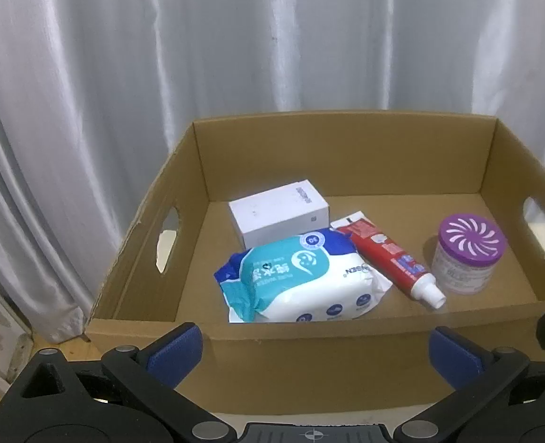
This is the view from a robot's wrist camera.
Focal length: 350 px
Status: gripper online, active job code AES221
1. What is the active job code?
AES221
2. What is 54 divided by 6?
9
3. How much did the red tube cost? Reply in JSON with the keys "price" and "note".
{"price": null, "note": "The price can't be told from the photo."}
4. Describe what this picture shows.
An open cardboard box holding a white carton, a pack of wipes, a red tube and a purple-lidded jar sits in front of a silvery curtain, with a black gripper with blue pads at the bottom.
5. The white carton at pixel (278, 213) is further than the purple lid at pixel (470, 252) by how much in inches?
3
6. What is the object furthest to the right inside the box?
A jar with a purple lid
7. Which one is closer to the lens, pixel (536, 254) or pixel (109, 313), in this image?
pixel (109, 313)
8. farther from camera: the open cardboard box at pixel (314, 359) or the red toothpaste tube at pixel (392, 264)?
red toothpaste tube
